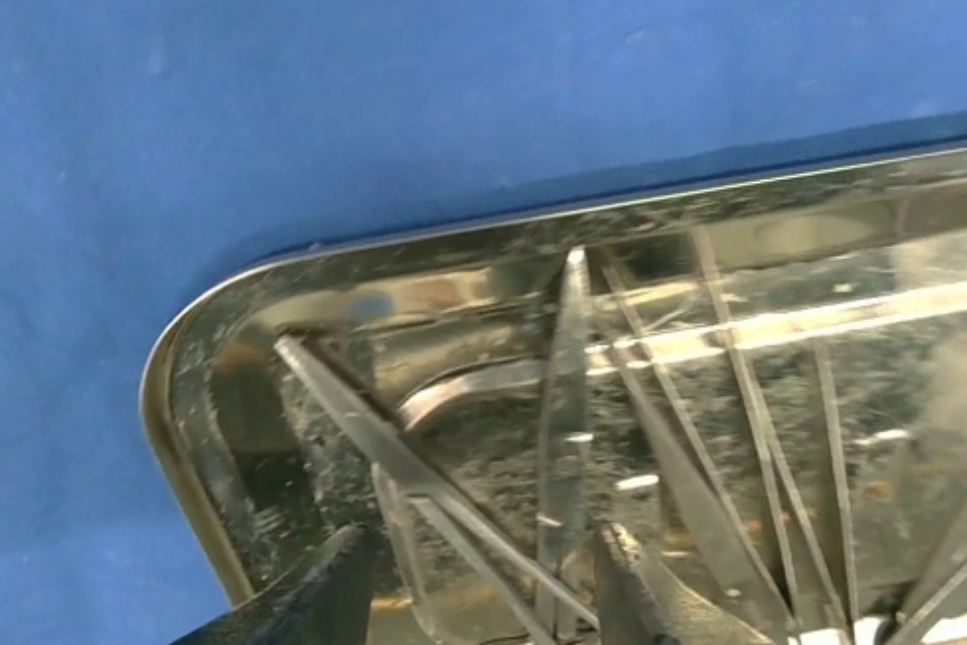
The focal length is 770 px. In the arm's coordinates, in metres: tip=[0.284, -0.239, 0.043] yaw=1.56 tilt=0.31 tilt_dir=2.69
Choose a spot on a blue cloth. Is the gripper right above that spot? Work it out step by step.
Blue cloth: pixel (123, 103)
Going straight down, the gripper lands at: (475, 461)
Error right in the picture ≈ -0.053 m
Error up in the picture ≈ 0.075 m
Picture right, in the arm's axes = (cos(yaw), sin(yaw)) = (cos(1.56), sin(1.56)) = (0.011, 1.000)
Picture up, in the arm's axes = (-sin(yaw), cos(yaw)) = (-1.000, 0.011)
Move = error right × picture right + error up × picture up = -0.053 × (0.011, 1.000) + 0.075 × (-1.000, 0.011) = (-0.076, -0.052) m
Goal = tip + move = (0.284, -0.239) + (-0.076, -0.052) = (0.208, -0.291) m
Distance to move = √((-0.076)² + (-0.052)²) = 0.092 m
Lined up (within 0.02 m)? 0.092 ≥ 0.02, so no
